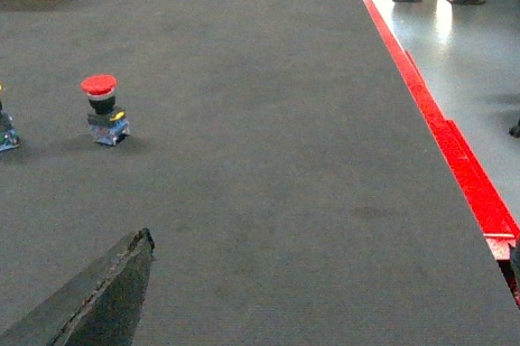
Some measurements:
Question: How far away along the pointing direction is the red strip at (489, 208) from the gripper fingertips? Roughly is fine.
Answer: 28 centimetres

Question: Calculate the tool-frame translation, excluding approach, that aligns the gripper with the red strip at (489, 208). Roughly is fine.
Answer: right 19 centimetres; down 22 centimetres

